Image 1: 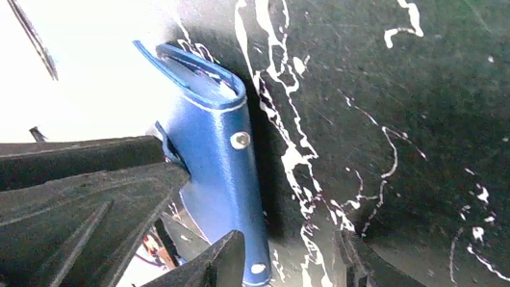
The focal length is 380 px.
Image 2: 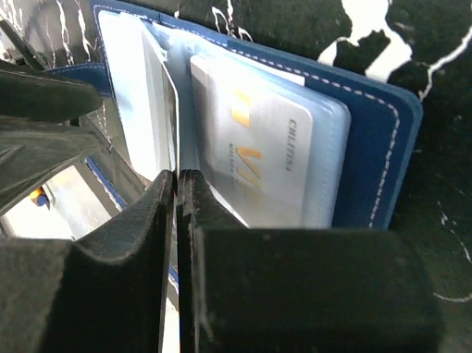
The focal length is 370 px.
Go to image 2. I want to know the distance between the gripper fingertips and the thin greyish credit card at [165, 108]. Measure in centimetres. 3.0 cm
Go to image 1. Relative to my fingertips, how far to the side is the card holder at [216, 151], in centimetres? Left 2.5 cm
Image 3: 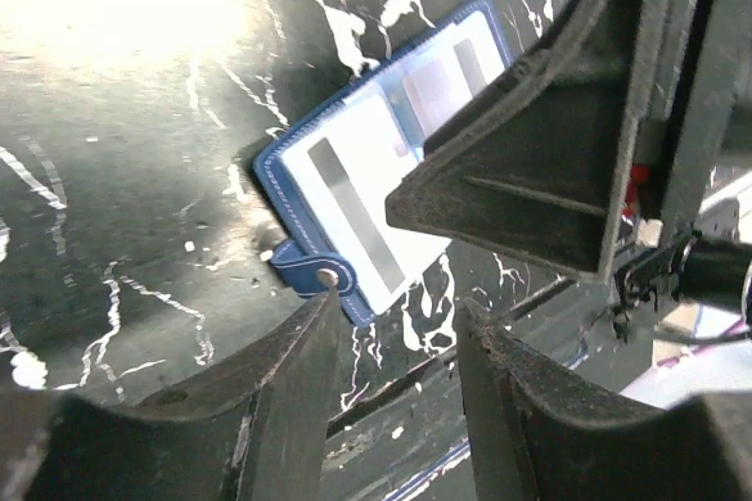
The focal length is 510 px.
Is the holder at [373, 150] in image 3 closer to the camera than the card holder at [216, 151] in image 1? No
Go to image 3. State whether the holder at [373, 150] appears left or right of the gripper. Left
